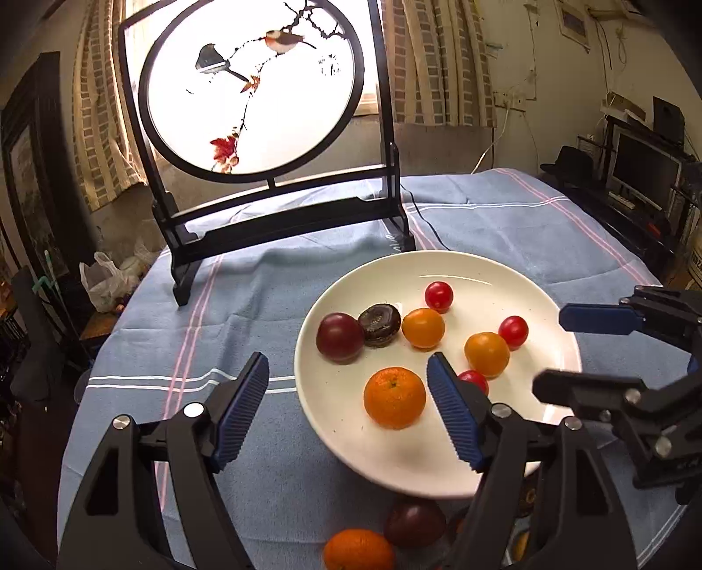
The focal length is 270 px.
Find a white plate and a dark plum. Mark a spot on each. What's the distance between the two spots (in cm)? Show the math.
White plate: at (351, 443), depth ≈ 16.6 cm
Dark plum: at (340, 338), depth ≈ 22.0 cm
Gap across the image ≈ 6.7 cm
Depth gap = 22.0 − 16.6 = 5.4 cm
Distance = √(gap across the image² + depth gap²) = √(6.7² + 5.4²) = 8.6 cm
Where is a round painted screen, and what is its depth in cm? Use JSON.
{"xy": [255, 97], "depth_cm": 26.4}
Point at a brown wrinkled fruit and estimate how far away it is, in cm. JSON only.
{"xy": [380, 319], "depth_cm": 24.3}
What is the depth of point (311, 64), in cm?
25.5
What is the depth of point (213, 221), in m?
0.524
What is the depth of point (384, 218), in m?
0.402
